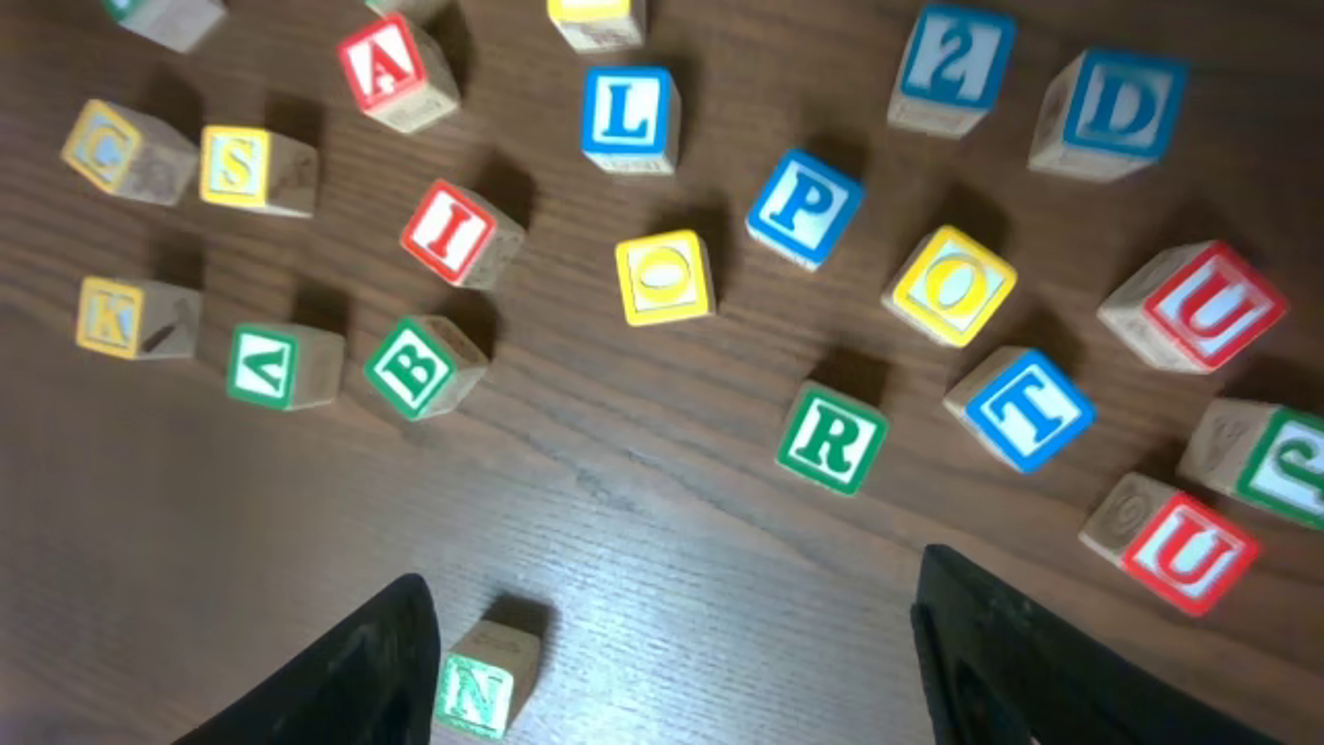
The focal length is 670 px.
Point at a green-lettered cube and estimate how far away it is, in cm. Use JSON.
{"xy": [834, 435], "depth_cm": 23.0}
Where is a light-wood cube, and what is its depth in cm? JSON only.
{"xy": [127, 152], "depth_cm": 27.5}
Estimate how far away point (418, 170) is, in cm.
28.3
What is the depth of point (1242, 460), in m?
0.208
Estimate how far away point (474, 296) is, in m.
0.282
